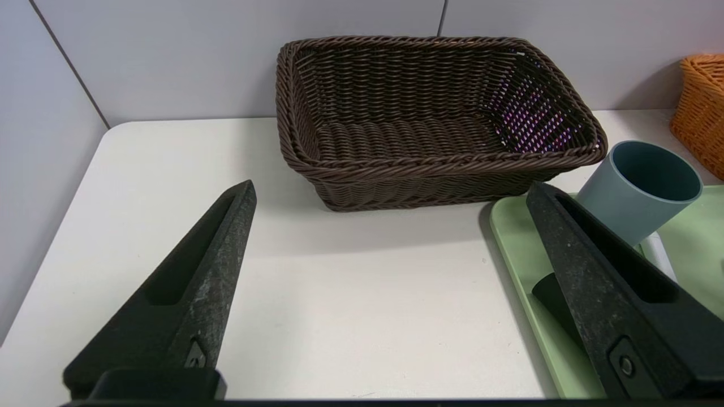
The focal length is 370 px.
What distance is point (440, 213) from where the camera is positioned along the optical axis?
38.9 cm

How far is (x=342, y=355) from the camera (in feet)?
0.96

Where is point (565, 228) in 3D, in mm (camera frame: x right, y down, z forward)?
(56, 7, 98)

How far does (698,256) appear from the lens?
14.54 inches

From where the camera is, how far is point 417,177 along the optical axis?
0.998 feet

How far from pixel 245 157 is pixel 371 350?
258mm

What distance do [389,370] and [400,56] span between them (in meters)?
0.32

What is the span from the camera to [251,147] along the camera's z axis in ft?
1.43

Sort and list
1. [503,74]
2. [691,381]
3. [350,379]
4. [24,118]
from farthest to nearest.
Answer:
[503,74] → [24,118] → [350,379] → [691,381]

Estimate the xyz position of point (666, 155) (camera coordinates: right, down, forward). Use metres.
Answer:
(0.266, -0.040, 0.312)

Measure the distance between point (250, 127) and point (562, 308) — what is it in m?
0.39

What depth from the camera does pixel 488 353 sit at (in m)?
0.30

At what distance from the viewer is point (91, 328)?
0.29 meters

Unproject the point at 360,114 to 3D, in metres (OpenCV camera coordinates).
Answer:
(0.002, -0.108, 0.454)

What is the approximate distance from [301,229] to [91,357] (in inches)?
12.03

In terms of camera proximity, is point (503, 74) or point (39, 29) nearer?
point (39, 29)

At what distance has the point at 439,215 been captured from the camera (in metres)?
0.39

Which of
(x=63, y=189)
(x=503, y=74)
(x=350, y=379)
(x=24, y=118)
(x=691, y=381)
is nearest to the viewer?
(x=691, y=381)

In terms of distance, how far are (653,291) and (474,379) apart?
0.24 metres

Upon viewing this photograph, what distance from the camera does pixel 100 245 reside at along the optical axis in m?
0.34

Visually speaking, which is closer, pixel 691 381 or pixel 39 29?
pixel 691 381

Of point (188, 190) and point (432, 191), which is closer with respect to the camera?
point (432, 191)

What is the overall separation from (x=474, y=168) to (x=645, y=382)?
0.787 feet
